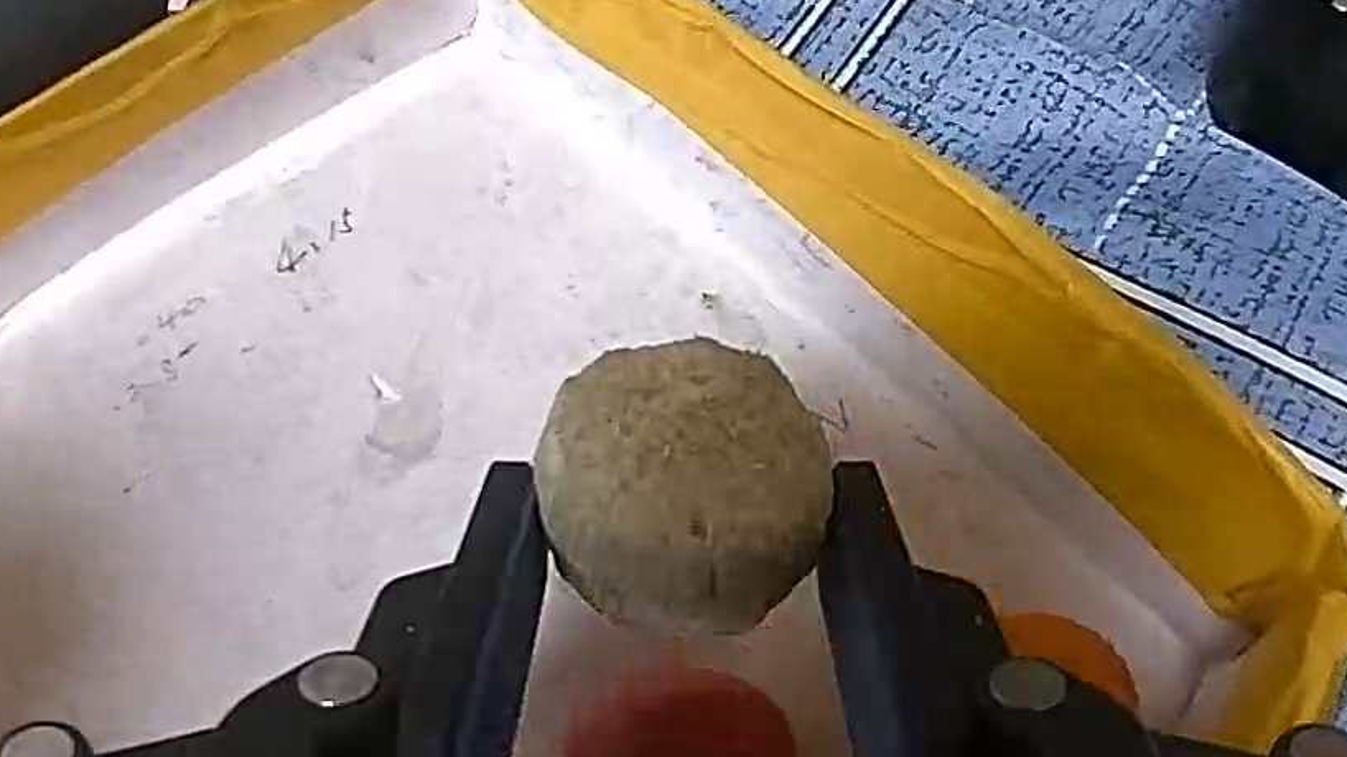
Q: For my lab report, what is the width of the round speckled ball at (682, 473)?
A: approx. 0.031 meters
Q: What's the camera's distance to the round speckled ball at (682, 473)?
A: approx. 0.101 meters
